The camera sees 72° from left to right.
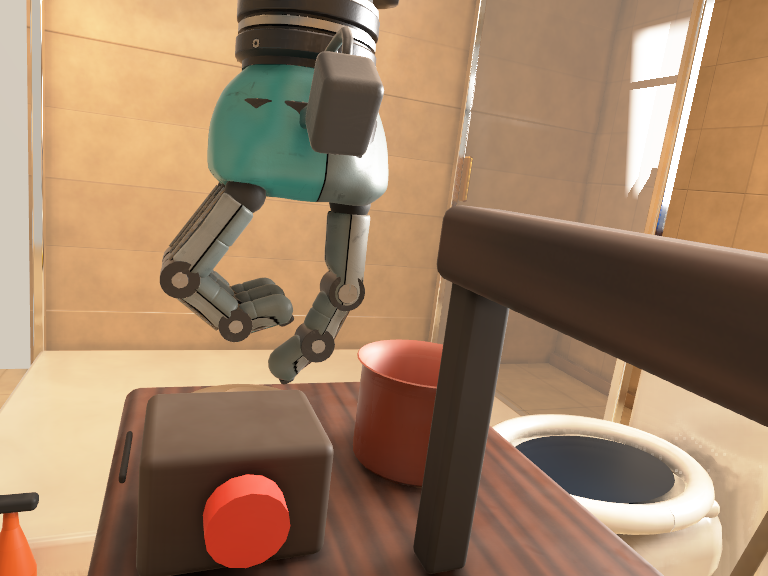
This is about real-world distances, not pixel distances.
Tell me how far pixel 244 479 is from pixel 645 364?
229mm

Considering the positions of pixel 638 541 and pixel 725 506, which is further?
pixel 725 506

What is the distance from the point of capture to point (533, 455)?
44.54 inches

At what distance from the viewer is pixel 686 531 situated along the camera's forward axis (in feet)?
3.30

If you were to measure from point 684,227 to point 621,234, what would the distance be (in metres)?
2.88

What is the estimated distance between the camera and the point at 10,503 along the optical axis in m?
1.09

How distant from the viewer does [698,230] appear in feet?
8.61

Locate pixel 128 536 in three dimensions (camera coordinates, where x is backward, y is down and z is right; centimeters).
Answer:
(-36.5, 17.1, -17.6)

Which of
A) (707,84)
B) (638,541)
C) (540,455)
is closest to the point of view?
(638,541)

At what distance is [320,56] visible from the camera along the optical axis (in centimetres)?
15.2

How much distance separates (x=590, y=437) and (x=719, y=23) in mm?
2379

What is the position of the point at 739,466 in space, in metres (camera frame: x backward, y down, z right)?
(-1.114, 0.375, 0.747)

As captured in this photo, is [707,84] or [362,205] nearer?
[362,205]

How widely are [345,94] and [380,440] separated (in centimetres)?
37.1

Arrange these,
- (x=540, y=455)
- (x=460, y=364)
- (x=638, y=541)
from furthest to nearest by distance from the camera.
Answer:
(x=540, y=455)
(x=638, y=541)
(x=460, y=364)

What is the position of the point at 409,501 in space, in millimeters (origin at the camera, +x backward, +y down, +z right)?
(-445, 179, 21)

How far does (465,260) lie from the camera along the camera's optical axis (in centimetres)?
31.5

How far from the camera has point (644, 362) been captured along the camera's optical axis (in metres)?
0.20

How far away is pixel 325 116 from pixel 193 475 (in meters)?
0.25

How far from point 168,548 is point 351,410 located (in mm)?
297

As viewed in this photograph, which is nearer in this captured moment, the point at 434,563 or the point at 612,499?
the point at 434,563

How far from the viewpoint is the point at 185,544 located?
0.33 metres

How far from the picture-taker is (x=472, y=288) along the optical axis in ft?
1.02
